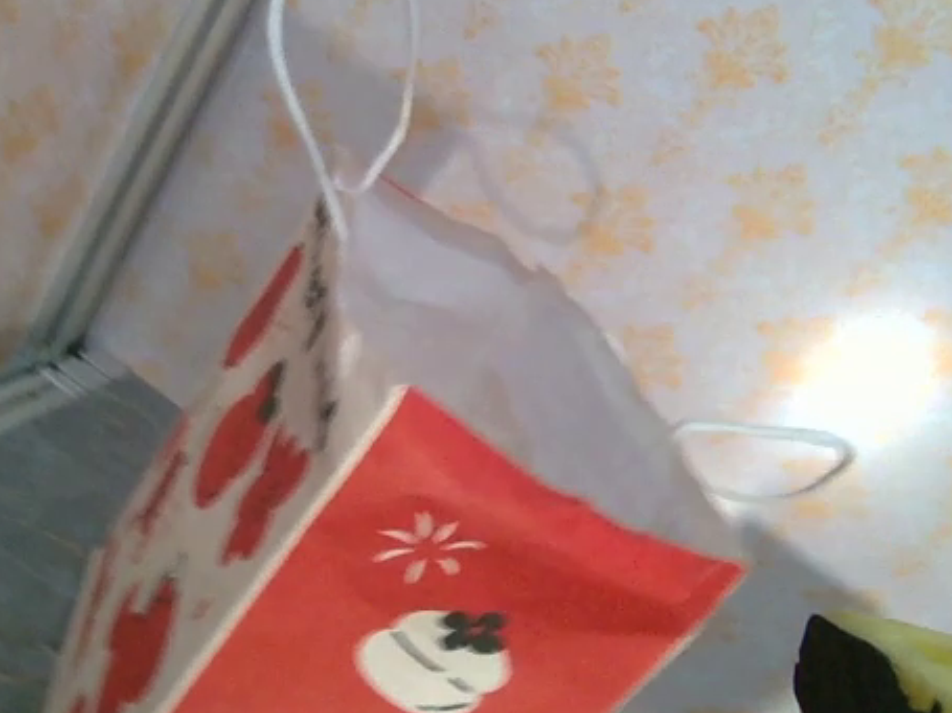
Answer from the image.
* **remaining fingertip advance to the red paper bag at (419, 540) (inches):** 3.3
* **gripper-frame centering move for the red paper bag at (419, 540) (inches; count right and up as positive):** (0.3, -2.0)
